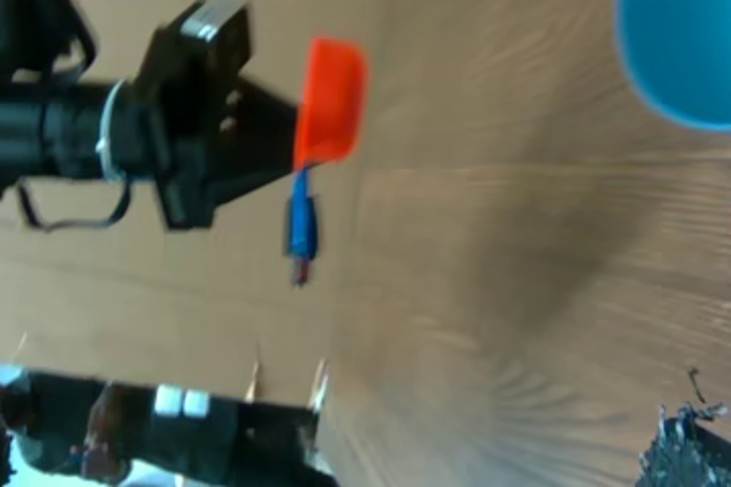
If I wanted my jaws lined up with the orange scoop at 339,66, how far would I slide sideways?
0.1 in to the right
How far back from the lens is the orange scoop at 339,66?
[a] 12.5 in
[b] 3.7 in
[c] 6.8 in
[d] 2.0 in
a
